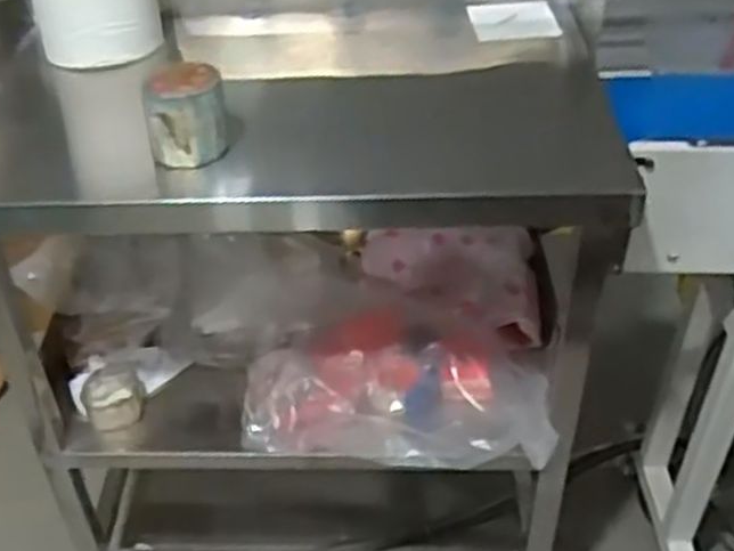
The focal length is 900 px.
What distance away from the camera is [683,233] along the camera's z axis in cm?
110.8

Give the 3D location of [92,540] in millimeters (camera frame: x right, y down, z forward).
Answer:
(-438, 422, 1389)

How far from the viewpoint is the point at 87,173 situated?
1359 mm

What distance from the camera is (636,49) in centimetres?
122.7

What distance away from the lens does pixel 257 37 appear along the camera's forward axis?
1.398 m

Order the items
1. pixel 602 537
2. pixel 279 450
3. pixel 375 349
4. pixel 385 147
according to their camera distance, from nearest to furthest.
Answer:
pixel 279 450
pixel 375 349
pixel 602 537
pixel 385 147

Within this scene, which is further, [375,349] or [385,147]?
[385,147]

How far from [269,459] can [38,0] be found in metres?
0.703

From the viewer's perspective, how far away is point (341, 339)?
4.455ft

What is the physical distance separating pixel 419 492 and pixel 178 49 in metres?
0.935

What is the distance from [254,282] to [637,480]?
0.780m

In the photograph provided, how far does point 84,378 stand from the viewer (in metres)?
1.326

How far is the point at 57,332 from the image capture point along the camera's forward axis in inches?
53.62

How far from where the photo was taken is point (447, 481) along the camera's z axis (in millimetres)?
1744

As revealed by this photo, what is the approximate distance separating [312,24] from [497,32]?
297 mm

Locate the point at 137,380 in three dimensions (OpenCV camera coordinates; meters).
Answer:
(-0.345, 0.157, 1.323)

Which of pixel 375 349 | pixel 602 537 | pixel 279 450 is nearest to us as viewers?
pixel 279 450

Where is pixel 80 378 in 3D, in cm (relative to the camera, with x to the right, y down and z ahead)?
(-43.3, 15.5, 132.7)

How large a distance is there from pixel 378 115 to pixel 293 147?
0.335 m

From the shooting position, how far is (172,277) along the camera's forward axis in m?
1.442

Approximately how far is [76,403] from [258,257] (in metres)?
0.353

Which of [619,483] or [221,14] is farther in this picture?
[619,483]

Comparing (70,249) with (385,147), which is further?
(385,147)
